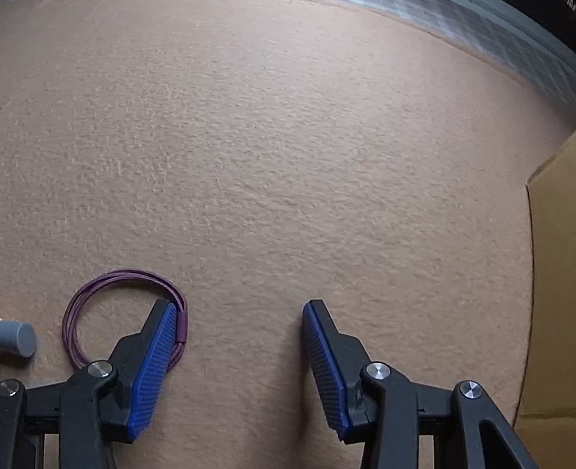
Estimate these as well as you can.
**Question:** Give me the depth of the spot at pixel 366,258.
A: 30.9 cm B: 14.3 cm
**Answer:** B: 14.3 cm

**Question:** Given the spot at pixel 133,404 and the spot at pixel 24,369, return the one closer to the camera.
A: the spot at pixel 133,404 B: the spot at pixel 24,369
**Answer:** A: the spot at pixel 133,404

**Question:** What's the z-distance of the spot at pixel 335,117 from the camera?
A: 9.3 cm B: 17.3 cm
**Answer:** B: 17.3 cm

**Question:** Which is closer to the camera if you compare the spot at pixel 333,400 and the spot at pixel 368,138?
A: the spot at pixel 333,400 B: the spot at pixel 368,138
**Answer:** A: the spot at pixel 333,400

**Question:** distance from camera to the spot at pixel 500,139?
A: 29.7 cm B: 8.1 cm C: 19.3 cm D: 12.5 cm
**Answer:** C: 19.3 cm

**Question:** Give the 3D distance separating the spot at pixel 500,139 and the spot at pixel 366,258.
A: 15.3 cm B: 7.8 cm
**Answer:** A: 15.3 cm

